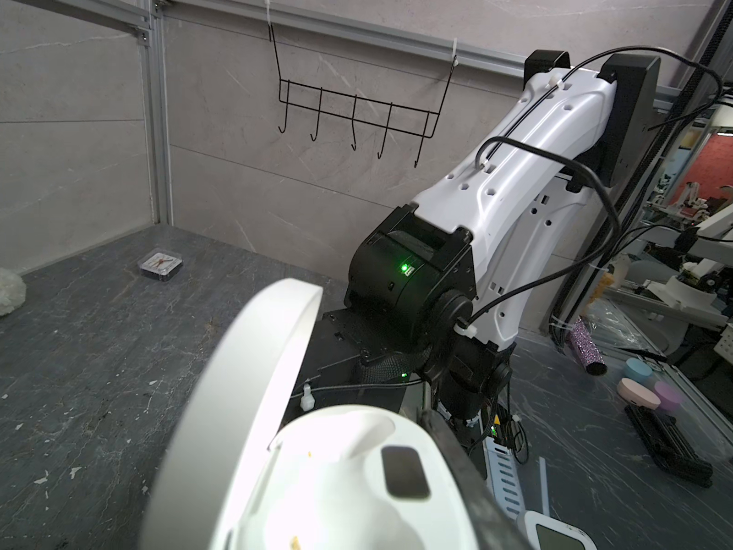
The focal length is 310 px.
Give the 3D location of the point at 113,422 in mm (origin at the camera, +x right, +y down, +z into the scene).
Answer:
(-295, 160, 356)

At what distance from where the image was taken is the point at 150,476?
0.322 m

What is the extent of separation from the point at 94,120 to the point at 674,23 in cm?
104.7

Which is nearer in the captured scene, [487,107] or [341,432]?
[341,432]

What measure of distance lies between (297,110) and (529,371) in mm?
693

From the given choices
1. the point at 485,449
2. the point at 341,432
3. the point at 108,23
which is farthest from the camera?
the point at 108,23

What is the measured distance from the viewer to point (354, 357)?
190 mm

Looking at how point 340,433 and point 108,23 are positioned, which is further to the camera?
point 108,23

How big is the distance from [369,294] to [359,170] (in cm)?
51.5

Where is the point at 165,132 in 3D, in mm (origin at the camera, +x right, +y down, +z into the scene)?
(-496, -329, 725)

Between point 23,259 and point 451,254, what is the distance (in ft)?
2.486

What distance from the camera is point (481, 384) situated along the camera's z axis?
0.402 m

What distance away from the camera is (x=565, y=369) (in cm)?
64.3

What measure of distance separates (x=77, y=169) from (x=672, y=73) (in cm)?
109.7

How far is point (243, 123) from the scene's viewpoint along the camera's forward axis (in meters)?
0.687

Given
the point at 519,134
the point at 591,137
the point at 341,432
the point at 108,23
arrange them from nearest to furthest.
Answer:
the point at 341,432, the point at 519,134, the point at 591,137, the point at 108,23

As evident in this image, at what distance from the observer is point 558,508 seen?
39.9 cm

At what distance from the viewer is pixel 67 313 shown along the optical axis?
467 millimetres

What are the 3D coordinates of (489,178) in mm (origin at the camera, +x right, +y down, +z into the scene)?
(89, -66, 223)

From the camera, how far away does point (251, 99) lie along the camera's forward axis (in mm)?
660

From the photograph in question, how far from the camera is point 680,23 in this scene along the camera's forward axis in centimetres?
48.7

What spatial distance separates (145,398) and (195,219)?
0.553m

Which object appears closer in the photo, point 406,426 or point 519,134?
point 406,426
